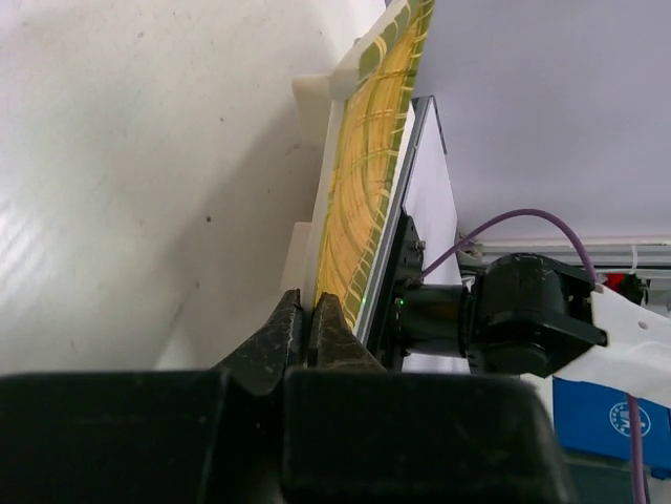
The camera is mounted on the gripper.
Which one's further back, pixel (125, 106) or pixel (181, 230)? Pixel (181, 230)
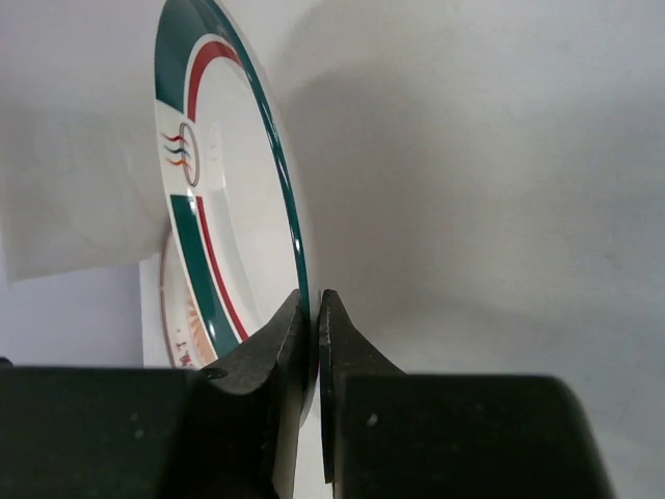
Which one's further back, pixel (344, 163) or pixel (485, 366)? Pixel (344, 163)
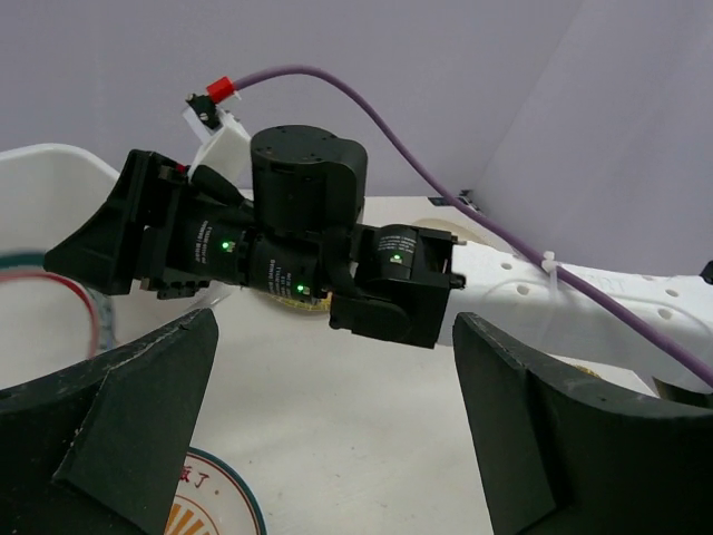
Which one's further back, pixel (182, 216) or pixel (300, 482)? Pixel (300, 482)
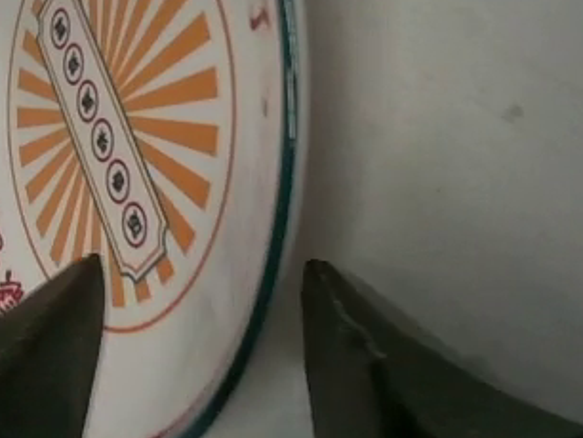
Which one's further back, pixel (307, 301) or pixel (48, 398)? Pixel (307, 301)
